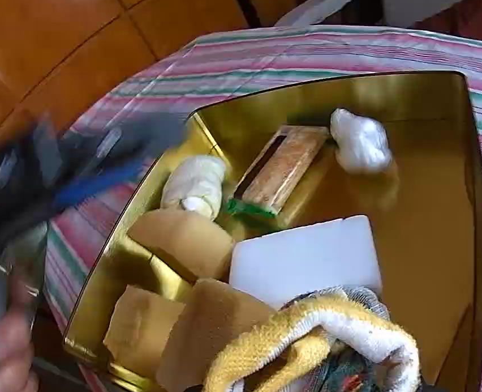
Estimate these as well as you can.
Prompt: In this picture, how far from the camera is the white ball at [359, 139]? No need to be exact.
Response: 10 inches.

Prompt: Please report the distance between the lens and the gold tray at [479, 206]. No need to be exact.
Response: 6 inches.

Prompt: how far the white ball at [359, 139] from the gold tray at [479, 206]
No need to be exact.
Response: 4 inches.

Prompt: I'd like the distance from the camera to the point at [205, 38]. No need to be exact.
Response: 30 inches.

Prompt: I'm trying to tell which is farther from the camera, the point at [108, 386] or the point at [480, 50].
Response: The point at [480, 50].

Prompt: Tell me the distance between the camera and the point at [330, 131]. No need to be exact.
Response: 12 inches.

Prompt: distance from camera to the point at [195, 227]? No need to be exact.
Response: 9 inches.

